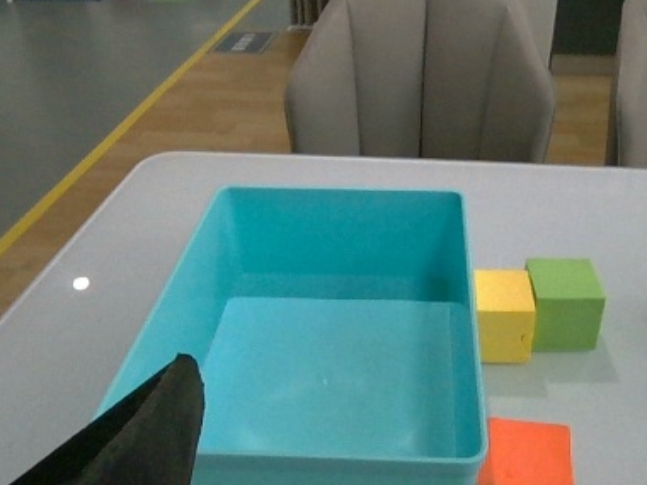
In a straight line, how far is the orange cube from the fingertips?
13.6 in.

